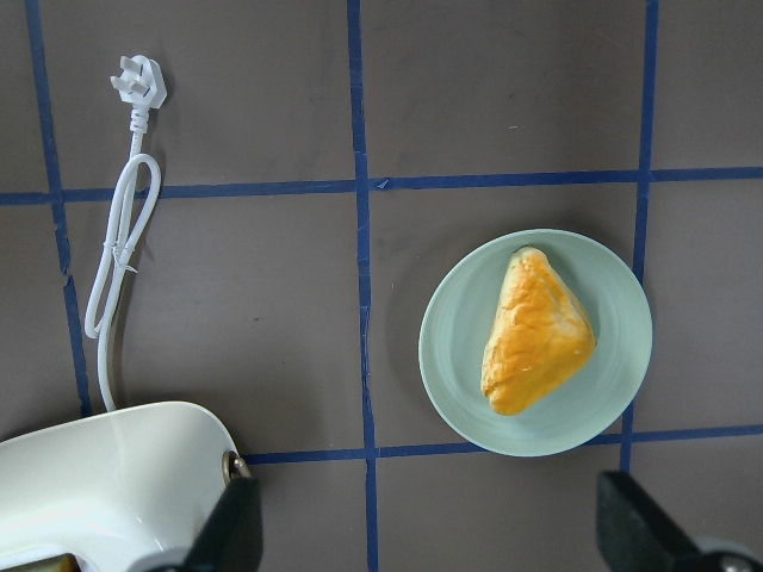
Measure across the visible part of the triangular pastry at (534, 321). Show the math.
Actual size ≈ 8.8 cm
Opposite edges: (483, 359), (571, 295)
Size in the image = √((571 − 483)² + (359 − 295)²) = 109 px
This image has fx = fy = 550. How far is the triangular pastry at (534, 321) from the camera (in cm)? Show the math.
Depth = focal length × actual size ÷ size in the image = 550 × 8.8 ÷ 109 = 44.4 cm
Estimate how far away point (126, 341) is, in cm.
46.8
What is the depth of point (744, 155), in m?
0.461
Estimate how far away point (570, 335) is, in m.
0.431
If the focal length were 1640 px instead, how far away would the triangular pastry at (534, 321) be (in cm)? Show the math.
Depth = focal length × actual size ÷ size in the image = 1640 × 8.8 ÷ 109 = 132.4 cm
